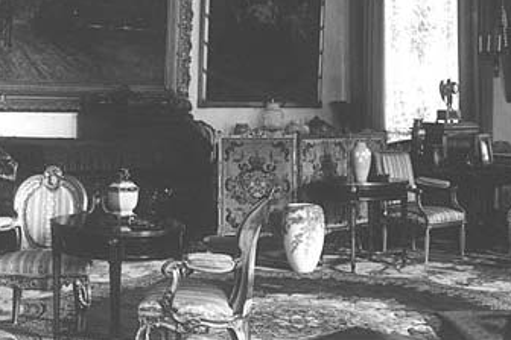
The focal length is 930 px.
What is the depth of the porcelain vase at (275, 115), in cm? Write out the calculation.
Endpoints: (272, 99), (272, 131)
Real span: about 38.1 cm
Span in the image = 131 - 99 = 32 px
Distance from the camera = focal length * real span / span in the image = 930 * 38.1 / 32 = 1107.3 cm
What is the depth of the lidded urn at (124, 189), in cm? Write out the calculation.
Endpoints: (121, 168), (121, 217)
Real span: about 28.0 cm
Span in the image = 217 - 168 = 49 px
Distance from the camera = focal length * real span / span in the image = 930 * 28.0 / 49 = 531.4 cm
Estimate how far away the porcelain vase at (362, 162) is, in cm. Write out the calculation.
Endpoints: (361, 140), (361, 183)
Real span: about 37.8 cm
Span in the image = 183 - 140 = 43 px
Distance from the camera = focal length * real span / span in the image = 930 * 37.8 / 43 = 817.5 cm
